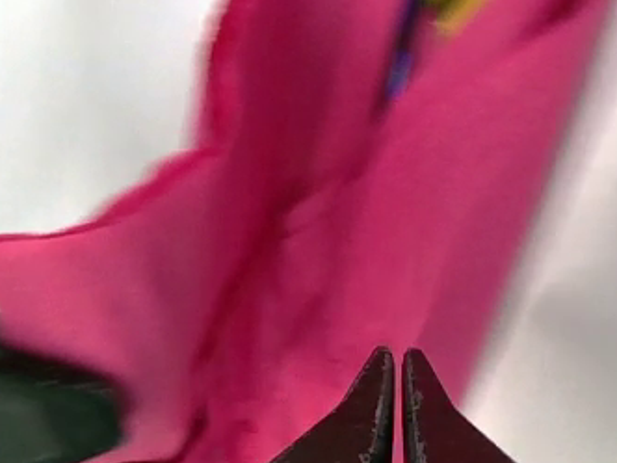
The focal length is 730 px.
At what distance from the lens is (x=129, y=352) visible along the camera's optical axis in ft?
0.479

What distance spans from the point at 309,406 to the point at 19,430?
0.071 m

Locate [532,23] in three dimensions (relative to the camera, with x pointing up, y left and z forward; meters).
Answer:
(0.041, -0.044, 0.141)

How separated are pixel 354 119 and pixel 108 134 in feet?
0.360

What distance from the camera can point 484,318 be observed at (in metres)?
0.165

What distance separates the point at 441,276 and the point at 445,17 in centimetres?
5.5

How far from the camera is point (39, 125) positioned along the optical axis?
277 millimetres

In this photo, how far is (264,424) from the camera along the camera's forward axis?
0.620 ft

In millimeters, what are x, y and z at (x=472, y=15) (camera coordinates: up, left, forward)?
(43, -33, 146)

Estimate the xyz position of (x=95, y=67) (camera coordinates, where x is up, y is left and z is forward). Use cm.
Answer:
(5.3, 6.8, 25.1)

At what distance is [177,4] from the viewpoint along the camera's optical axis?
222 millimetres

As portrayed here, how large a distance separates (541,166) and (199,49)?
111 millimetres

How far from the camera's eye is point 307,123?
174 millimetres

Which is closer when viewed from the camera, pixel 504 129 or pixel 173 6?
pixel 504 129

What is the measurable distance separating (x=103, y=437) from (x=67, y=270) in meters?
0.033

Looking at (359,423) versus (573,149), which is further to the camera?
(573,149)

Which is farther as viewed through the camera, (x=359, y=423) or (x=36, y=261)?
(x=36, y=261)

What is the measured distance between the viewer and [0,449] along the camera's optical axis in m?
0.138

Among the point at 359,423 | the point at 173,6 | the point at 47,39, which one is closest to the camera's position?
the point at 359,423

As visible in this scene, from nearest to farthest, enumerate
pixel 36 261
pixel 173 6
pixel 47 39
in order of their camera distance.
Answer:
pixel 36 261, pixel 173 6, pixel 47 39

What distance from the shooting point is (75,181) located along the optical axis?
268mm

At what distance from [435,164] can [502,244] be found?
2.3 cm

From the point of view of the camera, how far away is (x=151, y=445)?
16.0 centimetres
